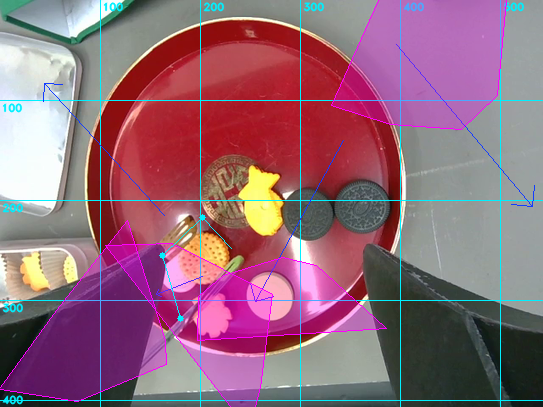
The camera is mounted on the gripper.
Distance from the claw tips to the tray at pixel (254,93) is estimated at 20.0 cm.
